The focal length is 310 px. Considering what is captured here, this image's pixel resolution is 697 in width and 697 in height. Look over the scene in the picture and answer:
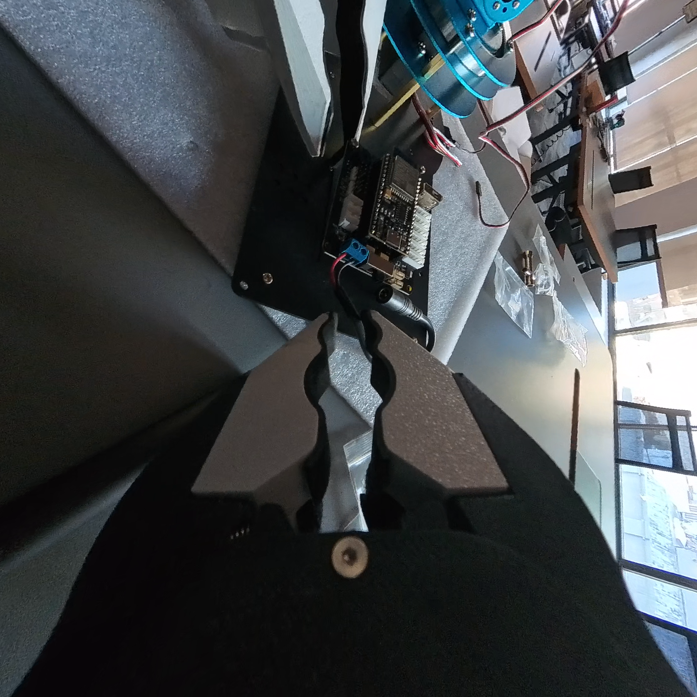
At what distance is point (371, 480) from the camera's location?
17.1 centimetres

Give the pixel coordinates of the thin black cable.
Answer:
(361,332)

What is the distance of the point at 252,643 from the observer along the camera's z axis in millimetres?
43

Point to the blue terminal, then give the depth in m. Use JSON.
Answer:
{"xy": [355, 249], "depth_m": 0.147}

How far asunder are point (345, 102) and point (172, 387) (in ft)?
0.554

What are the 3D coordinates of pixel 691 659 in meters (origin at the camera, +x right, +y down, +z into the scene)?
(1.508, 1.361, 1.356)

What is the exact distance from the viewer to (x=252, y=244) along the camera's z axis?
13.9cm

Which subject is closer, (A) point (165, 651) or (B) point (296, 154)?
(A) point (165, 651)

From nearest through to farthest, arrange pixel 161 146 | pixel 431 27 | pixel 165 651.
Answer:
pixel 165 651 → pixel 161 146 → pixel 431 27

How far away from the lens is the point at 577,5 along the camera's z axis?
3.838 m

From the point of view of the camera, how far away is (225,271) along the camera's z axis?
0.464 ft

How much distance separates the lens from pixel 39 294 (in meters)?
0.103

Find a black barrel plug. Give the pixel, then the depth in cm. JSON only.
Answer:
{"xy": [401, 303], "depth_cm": 17.5}

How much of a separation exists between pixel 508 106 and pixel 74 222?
5.125ft

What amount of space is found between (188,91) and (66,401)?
0.140 m

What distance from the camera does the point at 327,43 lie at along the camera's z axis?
0.162 meters

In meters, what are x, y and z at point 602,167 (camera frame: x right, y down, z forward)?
(2.388, -1.695, 2.804)

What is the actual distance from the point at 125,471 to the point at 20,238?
0.082 meters

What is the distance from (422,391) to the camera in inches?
3.49

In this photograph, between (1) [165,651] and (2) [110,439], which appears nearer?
(1) [165,651]
